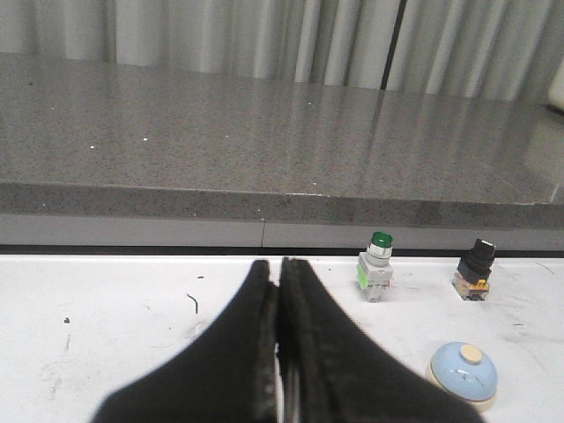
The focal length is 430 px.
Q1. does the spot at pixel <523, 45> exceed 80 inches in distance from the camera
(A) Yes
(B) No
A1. (B) No

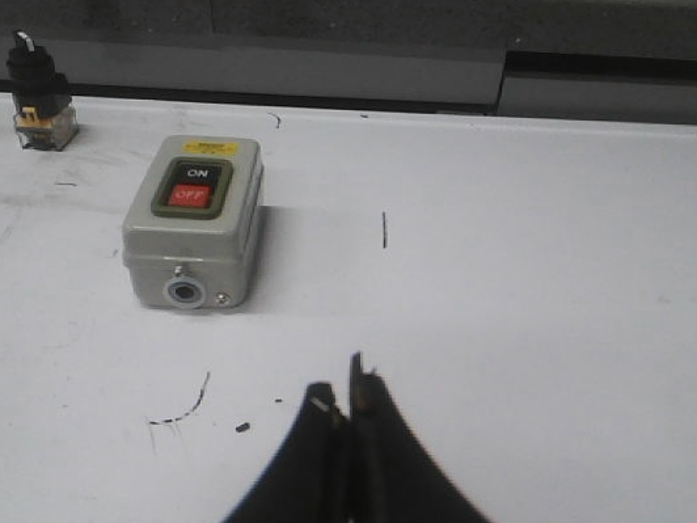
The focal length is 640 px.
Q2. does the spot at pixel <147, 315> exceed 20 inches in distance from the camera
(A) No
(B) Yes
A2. (A) No

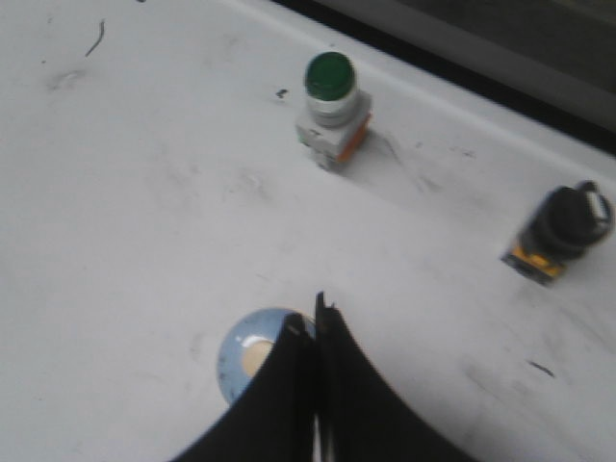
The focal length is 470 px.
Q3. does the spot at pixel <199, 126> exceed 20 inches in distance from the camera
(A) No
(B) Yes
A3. (A) No

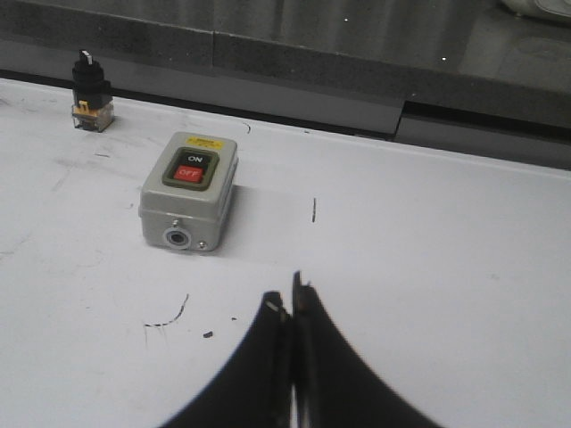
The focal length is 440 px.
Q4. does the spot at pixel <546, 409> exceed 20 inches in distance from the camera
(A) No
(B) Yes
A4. (A) No

